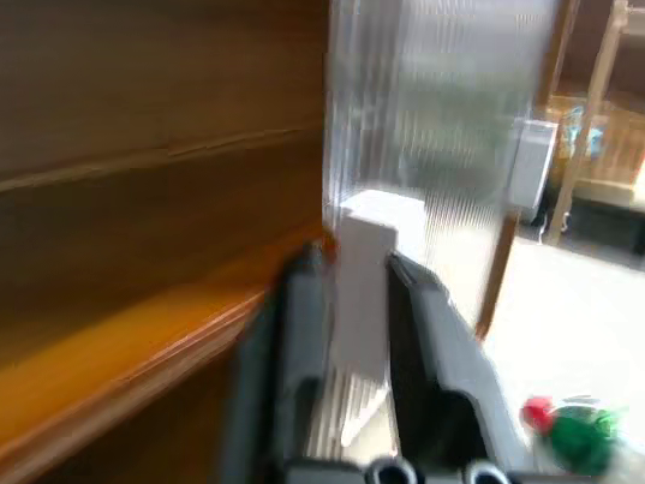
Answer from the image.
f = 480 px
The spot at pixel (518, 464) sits 0.062 m from the camera.
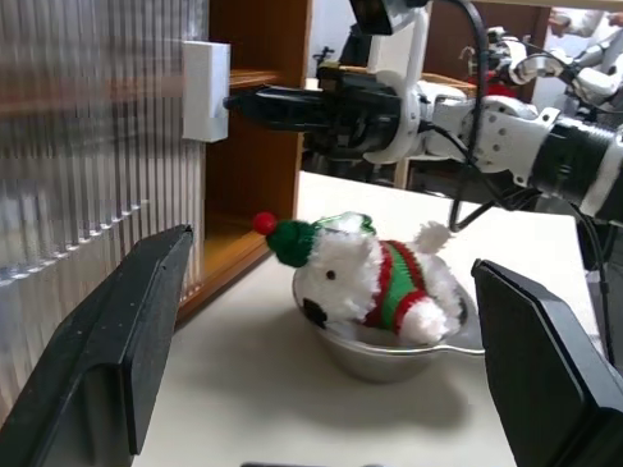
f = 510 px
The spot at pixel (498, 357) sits 0.097 m from the camera.
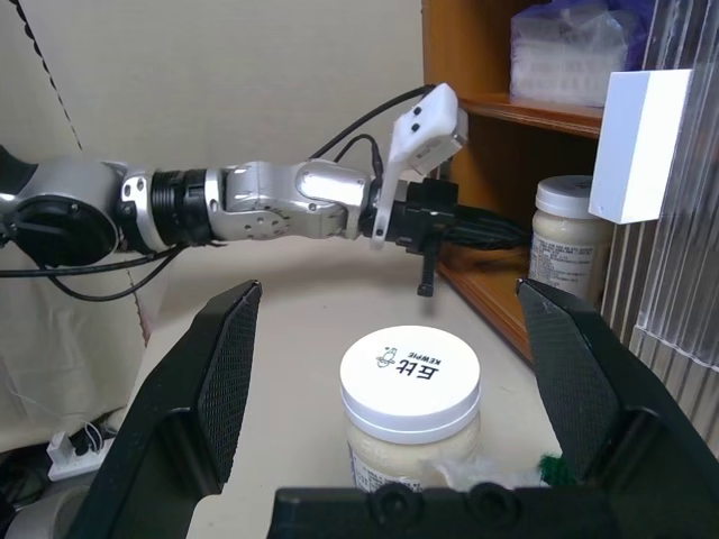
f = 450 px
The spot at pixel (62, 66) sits 0.881 m from the camera.
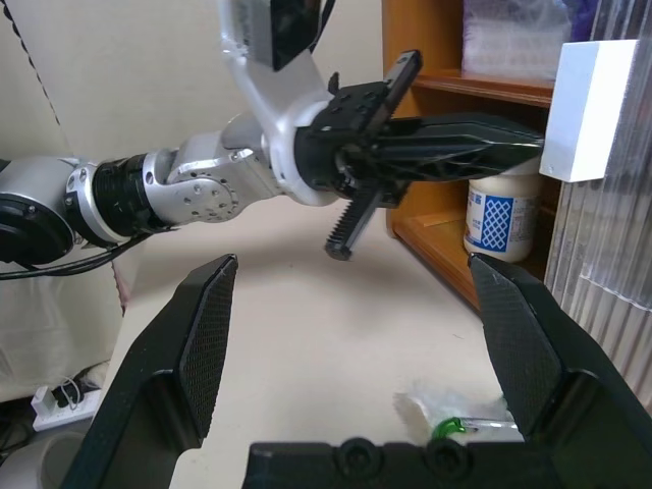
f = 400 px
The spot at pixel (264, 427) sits 0.235 m from the camera.
